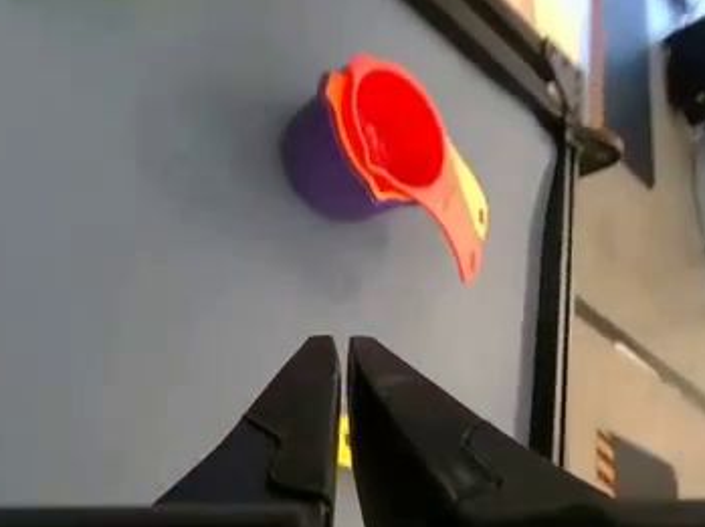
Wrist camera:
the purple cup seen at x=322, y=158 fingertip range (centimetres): 26.1
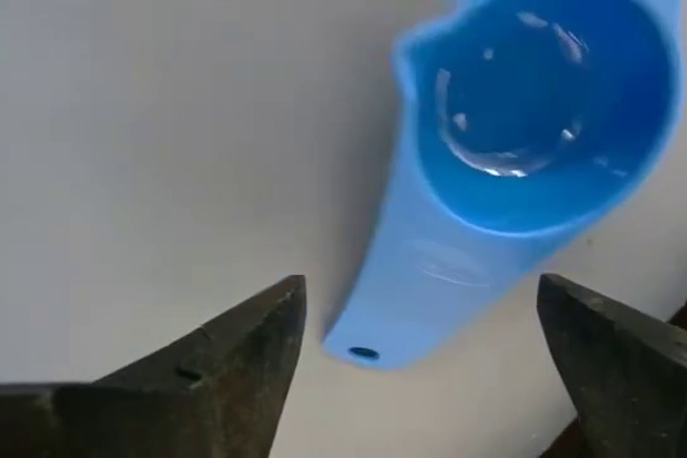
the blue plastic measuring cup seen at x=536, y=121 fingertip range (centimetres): 5.7
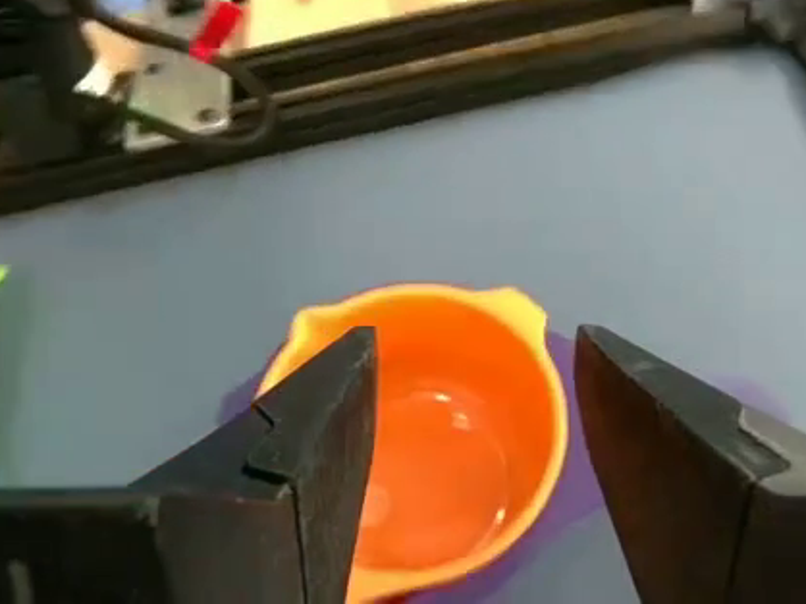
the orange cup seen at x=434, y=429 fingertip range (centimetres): 9.0
